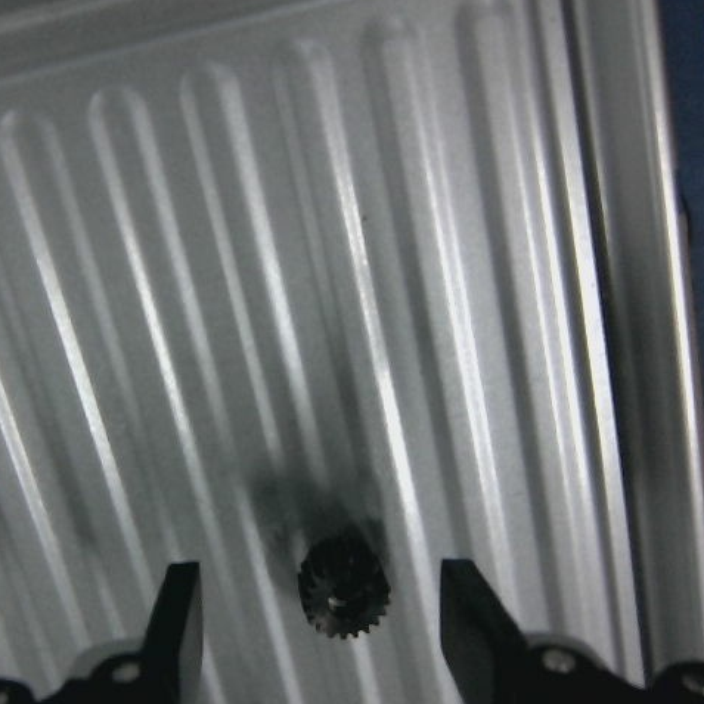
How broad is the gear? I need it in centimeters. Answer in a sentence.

A gripper closing on the gear needs an opening of about 2.1 centimetres.

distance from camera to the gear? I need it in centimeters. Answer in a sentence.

The camera is separated from the gear by 16.5 centimetres.

